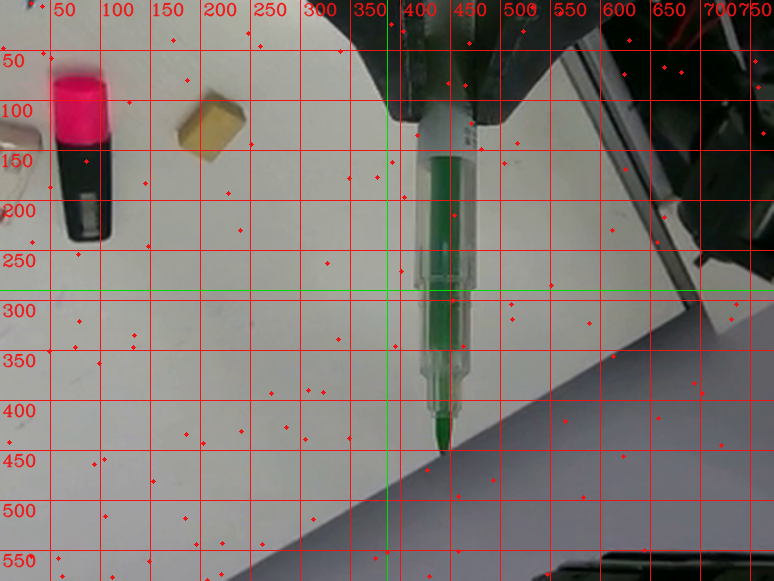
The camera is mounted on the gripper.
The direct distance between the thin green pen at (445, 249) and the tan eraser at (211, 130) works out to 35.2 centimetres.
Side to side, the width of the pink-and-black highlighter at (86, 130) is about 2.6 centimetres.
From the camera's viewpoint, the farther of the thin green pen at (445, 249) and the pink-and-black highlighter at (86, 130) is the pink-and-black highlighter.
